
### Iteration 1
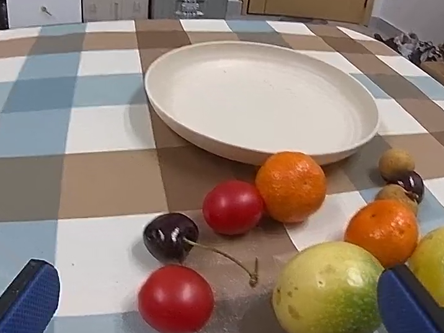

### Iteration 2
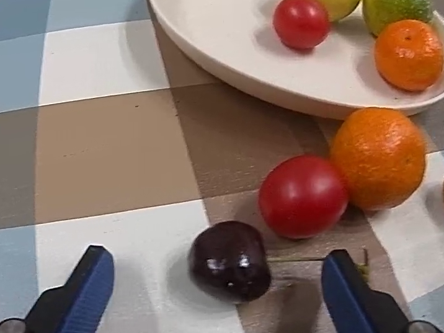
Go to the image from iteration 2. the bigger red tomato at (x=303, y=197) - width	36 millimetres
